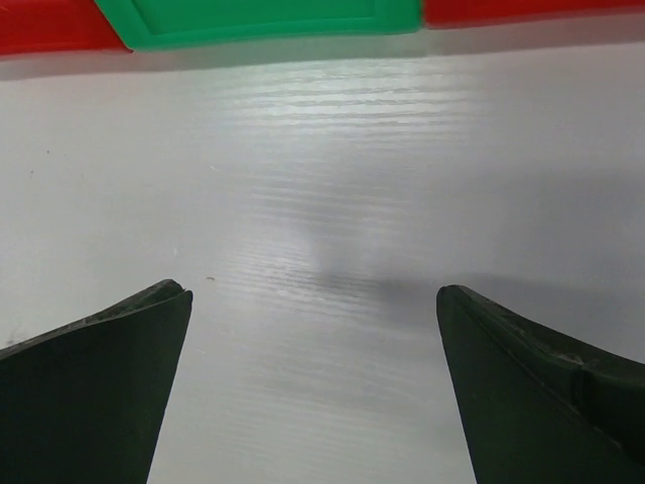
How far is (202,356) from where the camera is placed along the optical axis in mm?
238

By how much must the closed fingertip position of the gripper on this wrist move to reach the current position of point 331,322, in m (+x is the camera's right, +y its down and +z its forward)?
(0.008, 0.021, 0.063)

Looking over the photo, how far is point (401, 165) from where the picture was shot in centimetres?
19.0

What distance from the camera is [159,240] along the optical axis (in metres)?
0.232

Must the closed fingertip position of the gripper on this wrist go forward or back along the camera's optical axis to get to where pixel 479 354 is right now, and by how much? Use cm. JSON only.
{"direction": "back", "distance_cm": 3.6}

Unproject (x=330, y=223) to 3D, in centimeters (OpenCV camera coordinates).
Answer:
(0.4, -0.9, 20.4)

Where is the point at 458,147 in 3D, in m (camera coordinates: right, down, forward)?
(0.057, -0.040, 0.182)

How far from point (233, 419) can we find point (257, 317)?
0.211 feet

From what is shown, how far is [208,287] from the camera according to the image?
0.228 meters

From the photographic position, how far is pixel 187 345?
239 millimetres

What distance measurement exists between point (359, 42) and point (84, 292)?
0.205 m

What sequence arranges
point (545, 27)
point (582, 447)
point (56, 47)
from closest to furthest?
point (582, 447)
point (545, 27)
point (56, 47)

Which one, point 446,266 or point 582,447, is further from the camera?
point 446,266

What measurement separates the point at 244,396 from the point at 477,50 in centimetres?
20.1

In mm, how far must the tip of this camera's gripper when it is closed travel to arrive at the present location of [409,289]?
66

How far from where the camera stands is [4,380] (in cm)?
6.4

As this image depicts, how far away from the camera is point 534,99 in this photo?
6.73 inches

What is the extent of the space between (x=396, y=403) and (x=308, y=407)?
4.6 centimetres

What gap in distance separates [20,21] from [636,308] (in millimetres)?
286

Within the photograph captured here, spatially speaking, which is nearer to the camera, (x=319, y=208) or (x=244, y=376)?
(x=319, y=208)

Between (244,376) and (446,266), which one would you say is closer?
(446,266)

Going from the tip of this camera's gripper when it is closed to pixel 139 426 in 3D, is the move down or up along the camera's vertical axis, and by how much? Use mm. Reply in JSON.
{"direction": "down", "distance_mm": 29}

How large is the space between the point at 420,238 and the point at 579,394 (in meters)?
0.125

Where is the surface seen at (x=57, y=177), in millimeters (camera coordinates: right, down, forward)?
(-150, -36, 243)

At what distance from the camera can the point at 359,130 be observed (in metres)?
0.192

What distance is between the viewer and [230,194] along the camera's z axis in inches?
8.48

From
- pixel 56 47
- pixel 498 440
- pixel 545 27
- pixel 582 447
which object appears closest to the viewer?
pixel 582 447
